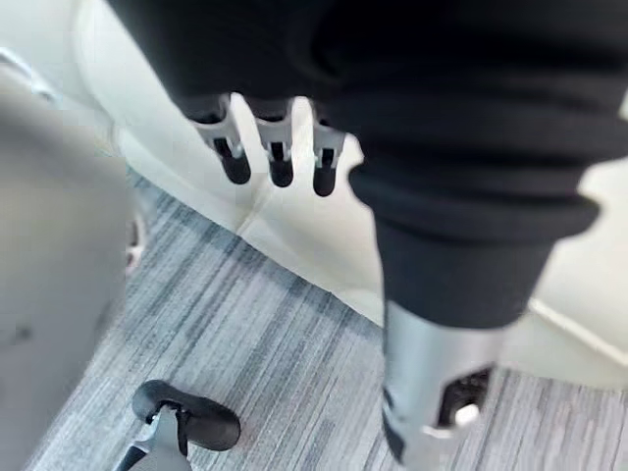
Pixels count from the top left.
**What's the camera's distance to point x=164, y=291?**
approx. 52.5 centimeters

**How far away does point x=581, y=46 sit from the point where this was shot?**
approx. 5.3 centimeters

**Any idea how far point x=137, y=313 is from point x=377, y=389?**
approx. 48.5 centimeters

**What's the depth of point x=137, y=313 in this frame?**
approx. 50.9 centimeters

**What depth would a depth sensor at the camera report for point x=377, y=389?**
approx. 62.5 centimeters

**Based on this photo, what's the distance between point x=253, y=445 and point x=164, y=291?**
approx. 32.0 centimeters

